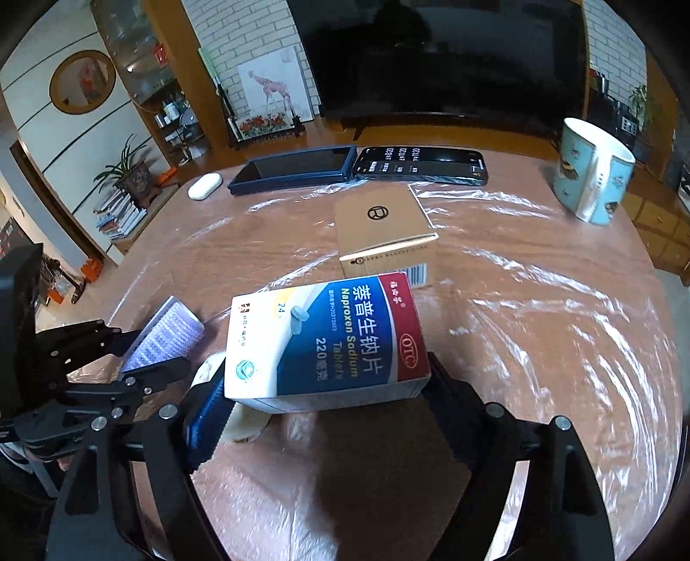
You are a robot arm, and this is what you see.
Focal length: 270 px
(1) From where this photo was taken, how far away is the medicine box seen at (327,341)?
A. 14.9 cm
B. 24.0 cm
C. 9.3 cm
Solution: C.
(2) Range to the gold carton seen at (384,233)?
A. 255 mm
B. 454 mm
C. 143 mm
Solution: C.
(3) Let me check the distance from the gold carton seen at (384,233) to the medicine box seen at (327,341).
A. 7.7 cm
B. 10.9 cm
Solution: A.
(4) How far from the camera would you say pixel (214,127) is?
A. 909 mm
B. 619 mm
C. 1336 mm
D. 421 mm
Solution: C.
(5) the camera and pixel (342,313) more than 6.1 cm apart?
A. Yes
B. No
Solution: A.
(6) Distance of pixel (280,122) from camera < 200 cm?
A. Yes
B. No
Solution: A.
